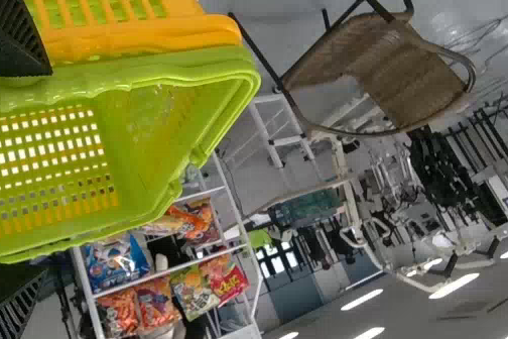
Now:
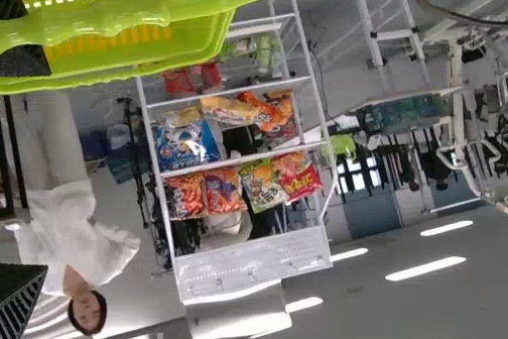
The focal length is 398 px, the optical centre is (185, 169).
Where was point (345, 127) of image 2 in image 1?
[259, 223]
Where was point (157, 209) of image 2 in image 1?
[86, 328]
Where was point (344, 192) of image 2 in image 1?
[266, 277]
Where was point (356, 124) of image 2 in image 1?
[268, 220]
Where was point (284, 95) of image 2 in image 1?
[203, 203]
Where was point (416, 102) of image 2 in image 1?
[315, 197]
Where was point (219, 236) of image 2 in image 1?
out of view
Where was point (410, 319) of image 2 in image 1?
out of view
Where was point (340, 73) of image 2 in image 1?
[246, 170]
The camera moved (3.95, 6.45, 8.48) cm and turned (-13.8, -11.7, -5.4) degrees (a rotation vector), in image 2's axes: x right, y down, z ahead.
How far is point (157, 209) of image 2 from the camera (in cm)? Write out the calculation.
Same point in image 1: (86, 328)
Lens distortion: small
Without the rotation = (86, 328) rotated by (13.8, 11.7, 5.4) degrees = (164, 216)
Disparity in x = 164 - 157 = 7 px, too small to triangulate
Estimated depth ~ 327.9 cm
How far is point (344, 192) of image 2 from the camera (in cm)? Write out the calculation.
Same point in image 1: (266, 277)
Lens distortion: small
Without the rotation = (266, 277) rotated by (13.8, 11.7, 5.4) degrees = (344, 193)
Disparity in y = 193 - 192 = 1 px, too small to triangulate
Estimated depth ~ 937.1 cm
